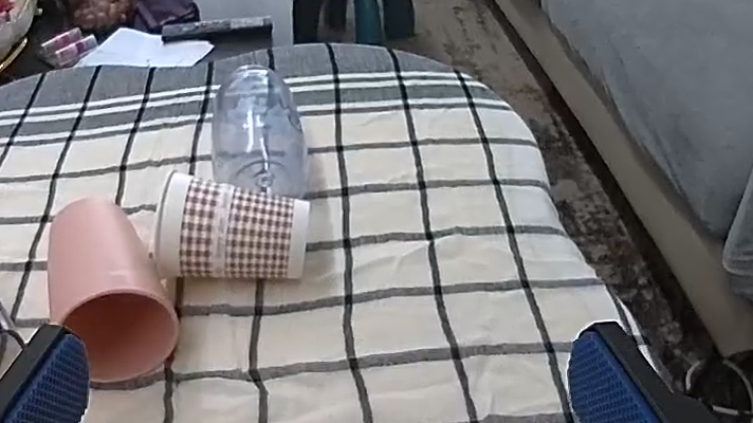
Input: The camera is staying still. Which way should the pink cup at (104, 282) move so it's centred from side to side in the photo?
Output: right
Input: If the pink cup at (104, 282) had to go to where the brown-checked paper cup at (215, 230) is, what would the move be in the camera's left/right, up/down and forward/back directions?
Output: right: 2.0 in, up: 0.9 in and forward: 2.3 in
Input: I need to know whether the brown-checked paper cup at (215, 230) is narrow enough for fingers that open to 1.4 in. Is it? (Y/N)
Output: N
